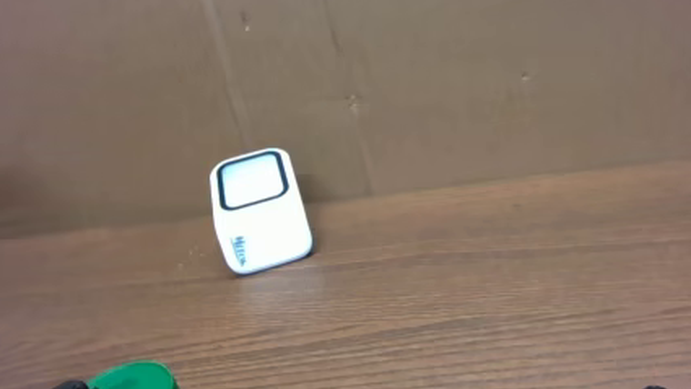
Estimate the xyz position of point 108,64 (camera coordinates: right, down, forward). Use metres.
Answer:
(-0.293, -0.160, 0.677)

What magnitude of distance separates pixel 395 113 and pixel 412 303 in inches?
10.03

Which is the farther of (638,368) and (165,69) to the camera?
(165,69)

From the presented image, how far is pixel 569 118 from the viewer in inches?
21.98

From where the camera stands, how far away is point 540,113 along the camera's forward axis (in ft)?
1.851

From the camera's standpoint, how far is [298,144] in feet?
2.151

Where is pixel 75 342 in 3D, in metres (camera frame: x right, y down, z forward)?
(-0.251, 0.139, 0.500)

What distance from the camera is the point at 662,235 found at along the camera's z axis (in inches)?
16.94

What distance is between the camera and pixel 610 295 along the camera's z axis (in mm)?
377

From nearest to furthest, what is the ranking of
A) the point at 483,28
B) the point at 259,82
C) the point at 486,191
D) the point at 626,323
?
the point at 626,323
the point at 483,28
the point at 486,191
the point at 259,82

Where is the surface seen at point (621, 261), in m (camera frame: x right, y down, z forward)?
(0.224, 0.054, 0.410)

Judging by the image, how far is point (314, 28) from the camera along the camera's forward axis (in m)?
0.590

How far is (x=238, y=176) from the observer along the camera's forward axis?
57.3 centimetres

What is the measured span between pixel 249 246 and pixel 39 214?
46.8cm

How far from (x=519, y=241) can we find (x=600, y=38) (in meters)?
0.225

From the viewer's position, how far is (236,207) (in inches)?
21.18

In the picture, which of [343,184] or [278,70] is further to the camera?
[343,184]

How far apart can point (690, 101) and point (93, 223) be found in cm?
78.8

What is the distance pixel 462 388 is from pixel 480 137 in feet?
1.090

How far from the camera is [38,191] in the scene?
0.801 m

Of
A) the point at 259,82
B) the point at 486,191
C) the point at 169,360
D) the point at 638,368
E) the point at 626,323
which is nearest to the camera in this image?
the point at 638,368

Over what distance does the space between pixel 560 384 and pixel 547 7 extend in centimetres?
37.3

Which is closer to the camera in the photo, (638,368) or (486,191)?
(638,368)
